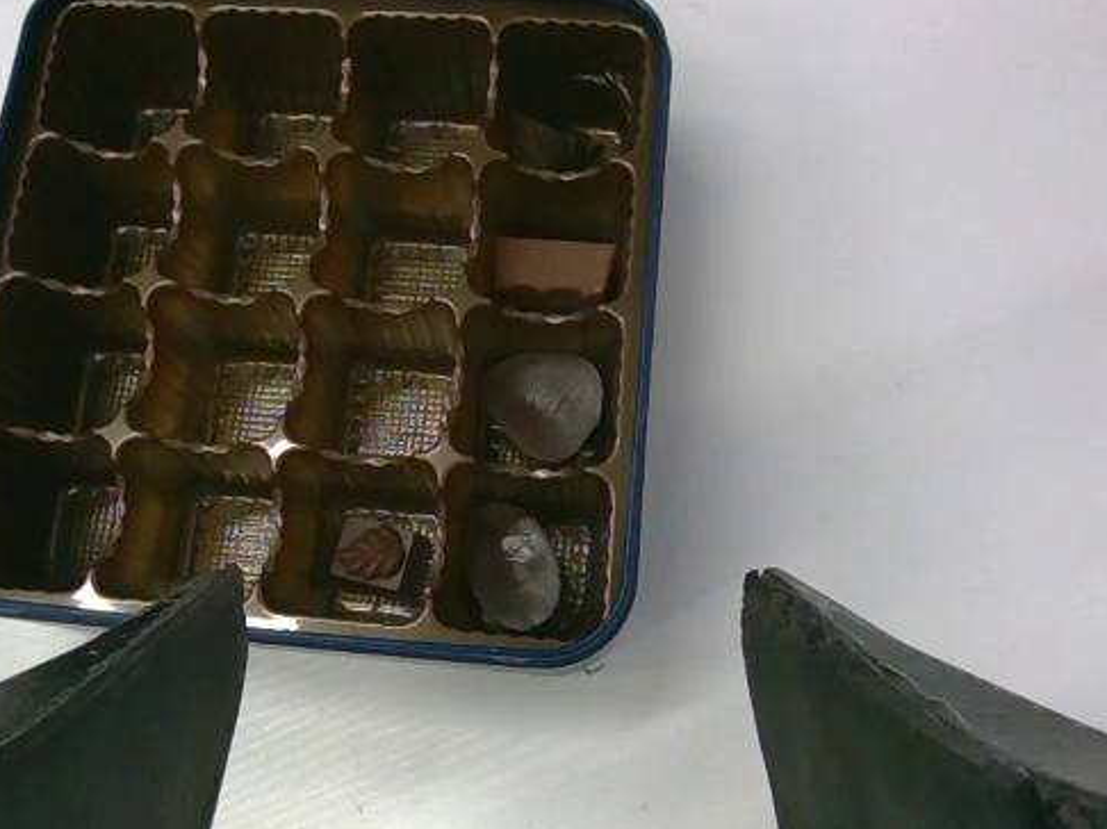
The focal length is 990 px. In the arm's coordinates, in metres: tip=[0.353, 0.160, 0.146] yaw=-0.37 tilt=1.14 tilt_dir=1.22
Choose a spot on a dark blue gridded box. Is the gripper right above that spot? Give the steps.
Dark blue gridded box: at (322, 206)
Where the gripper would land: (509, 637)
Offset right in the picture ≈ -0.052 m
Offset up in the picture ≈ 0.119 m
Picture right, in the arm's axes = (cos(yaw), sin(yaw)) = (cos(-0.37), sin(-0.37)) = (0.932, -0.362)
Picture up, in the arm's axes = (-sin(yaw), cos(yaw)) = (0.362, 0.932)
Move = offset right · picture right + offset up · picture up = -0.052 · (0.932, -0.362) + 0.119 · (0.362, 0.932) = (-0.005, 0.130) m
Target = tip + move = (0.353, 0.160) + (-0.005, 0.130) = (0.348, 0.290) m
Distance to move = √((-0.005)² + 0.130²) = 0.130 m
Lined up (within 0.02 m)? 0.130 ≥ 0.02, so no
